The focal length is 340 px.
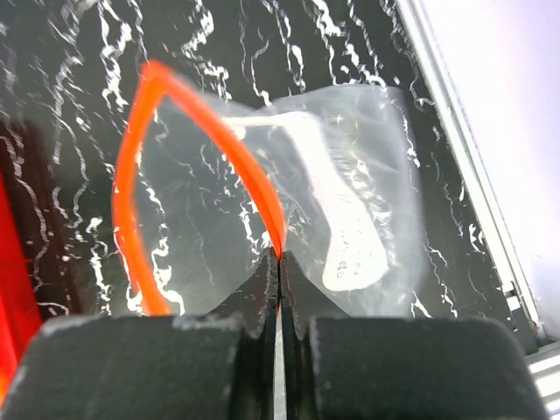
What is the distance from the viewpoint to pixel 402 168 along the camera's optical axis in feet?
1.43

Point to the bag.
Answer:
(350, 201)

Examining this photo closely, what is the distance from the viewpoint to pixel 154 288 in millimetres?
415

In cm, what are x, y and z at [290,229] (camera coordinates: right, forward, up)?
(0.8, 42.6, -2.0)

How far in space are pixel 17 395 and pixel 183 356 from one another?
0.01 m

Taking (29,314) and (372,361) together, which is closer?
(372,361)

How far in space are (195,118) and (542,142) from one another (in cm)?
40.2

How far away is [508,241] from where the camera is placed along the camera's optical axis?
0.43 m

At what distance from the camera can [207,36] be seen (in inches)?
17.58

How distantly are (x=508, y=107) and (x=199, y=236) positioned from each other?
395 mm

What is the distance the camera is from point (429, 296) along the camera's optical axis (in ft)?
1.39

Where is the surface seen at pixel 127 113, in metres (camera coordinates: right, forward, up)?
(-0.199, 0.434, 0.128)

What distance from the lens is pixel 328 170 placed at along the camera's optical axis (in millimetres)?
434

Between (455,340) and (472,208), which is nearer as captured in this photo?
(455,340)

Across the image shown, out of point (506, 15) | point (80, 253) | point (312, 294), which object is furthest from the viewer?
point (80, 253)

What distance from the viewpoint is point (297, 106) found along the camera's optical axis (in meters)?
0.44

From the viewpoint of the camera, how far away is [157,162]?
42.9cm

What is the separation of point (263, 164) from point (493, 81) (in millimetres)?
290

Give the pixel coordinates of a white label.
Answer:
[350,236]
